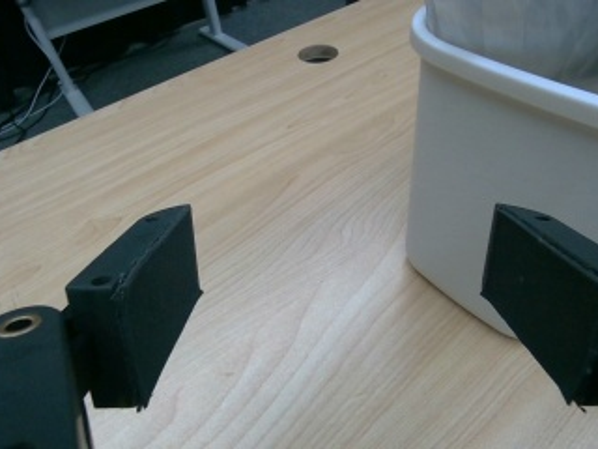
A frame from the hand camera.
[request] camera to the spot at (208,429) distance pls
(Unit: cm)
[reply] 21
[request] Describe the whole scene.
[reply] An open black gripper is over a light wood-grain tabletop, with a white bin containing a translucent liner on the right. The tabletop has a hole in it near the far edge. Beyond the table are a dark floor, some cables and pale metal legs.
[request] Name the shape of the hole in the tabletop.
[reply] Round
[request] How far away does the small white bin at (570,141) sit from the point where this was shot? (Unit: cm)
[reply] 13
[request] Let me know the depth of the spot at (154,174). (Unit: cm)
[reply] 36
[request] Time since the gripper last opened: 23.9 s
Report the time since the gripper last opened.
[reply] 23.9 s
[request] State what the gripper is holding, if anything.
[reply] The gripper is open and holding nothing.
